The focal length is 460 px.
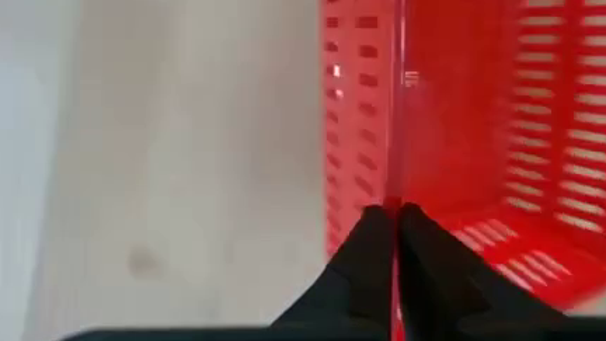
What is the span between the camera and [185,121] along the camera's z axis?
220 millimetres

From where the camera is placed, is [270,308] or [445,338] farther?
[270,308]

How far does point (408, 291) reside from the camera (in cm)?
8.6

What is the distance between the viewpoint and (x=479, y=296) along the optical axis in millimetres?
63

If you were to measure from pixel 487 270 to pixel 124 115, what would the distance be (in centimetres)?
19.7

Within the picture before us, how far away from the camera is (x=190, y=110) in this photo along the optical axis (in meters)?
0.219

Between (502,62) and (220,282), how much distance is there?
16.9 cm

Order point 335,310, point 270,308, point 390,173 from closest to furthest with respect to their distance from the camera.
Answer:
point 335,310, point 390,173, point 270,308

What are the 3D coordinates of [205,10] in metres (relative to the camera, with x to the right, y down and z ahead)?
(-0.044, -0.074, 0.211)

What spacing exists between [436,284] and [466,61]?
14.7 centimetres

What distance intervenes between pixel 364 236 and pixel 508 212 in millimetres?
142

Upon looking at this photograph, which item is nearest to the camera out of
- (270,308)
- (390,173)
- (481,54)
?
(390,173)

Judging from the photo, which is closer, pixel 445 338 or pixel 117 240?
pixel 445 338

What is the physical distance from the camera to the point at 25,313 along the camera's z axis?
0.819 feet

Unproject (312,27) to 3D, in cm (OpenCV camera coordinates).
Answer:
(0.4, -6.5, 20.3)

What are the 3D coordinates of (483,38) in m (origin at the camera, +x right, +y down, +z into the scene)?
(0.079, -0.058, 0.190)

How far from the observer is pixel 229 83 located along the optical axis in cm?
21.4

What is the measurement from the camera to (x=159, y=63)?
8.60 inches

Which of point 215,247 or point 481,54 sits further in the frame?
point 215,247

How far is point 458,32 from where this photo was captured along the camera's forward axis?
187 millimetres

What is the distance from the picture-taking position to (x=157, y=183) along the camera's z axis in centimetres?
22.7

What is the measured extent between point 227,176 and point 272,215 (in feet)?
0.093

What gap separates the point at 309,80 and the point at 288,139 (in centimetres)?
2.9
